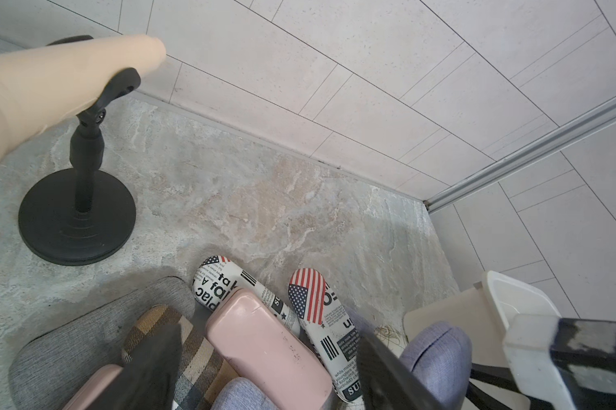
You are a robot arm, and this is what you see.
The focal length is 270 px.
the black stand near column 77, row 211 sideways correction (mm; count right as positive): -218
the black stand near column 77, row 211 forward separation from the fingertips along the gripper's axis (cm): 20
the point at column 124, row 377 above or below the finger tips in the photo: below
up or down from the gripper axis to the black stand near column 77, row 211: down
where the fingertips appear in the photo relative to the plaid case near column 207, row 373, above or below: above
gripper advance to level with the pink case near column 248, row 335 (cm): 14
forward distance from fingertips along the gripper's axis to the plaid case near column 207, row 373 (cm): 10
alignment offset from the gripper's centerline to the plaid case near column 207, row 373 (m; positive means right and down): -0.06, 0.19
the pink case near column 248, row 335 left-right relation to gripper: left
